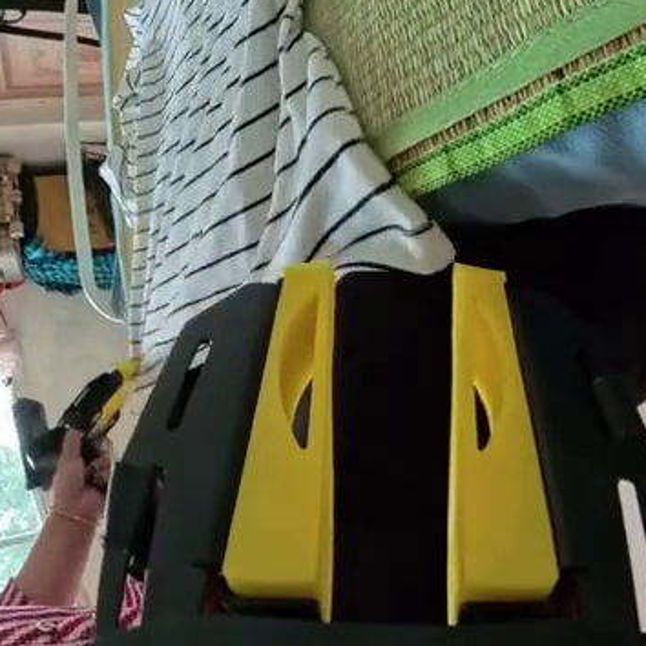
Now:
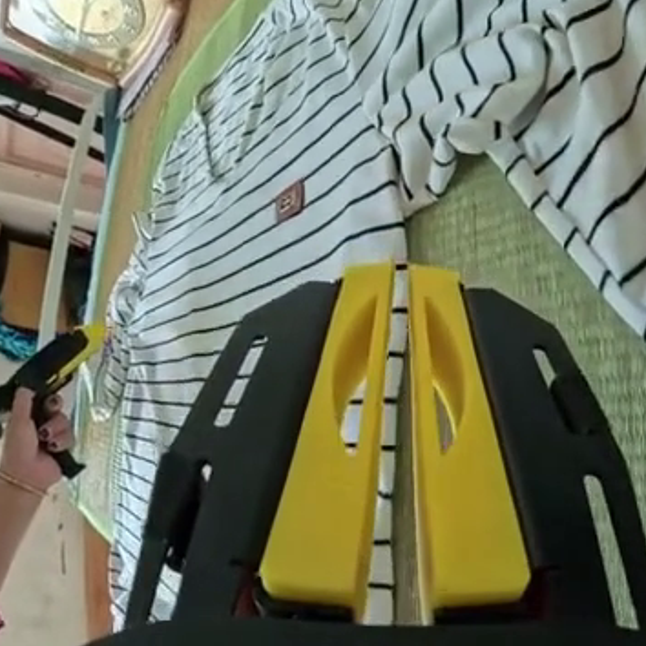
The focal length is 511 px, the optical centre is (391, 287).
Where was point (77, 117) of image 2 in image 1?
[60, 6]
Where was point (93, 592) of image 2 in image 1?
hidden
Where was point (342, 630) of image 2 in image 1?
on the gripper
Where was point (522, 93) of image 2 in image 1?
out of view
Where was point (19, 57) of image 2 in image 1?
out of view
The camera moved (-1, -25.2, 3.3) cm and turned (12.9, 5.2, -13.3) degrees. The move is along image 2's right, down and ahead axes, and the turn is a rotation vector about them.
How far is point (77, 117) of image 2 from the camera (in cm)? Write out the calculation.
In image 1: (60, 6)
Lens distortion: too large to triangulate
Depth ≈ 109.6 cm
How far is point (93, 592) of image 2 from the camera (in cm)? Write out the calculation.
In image 1: hidden, so can't triangulate
Depth ≈ 223.9 cm
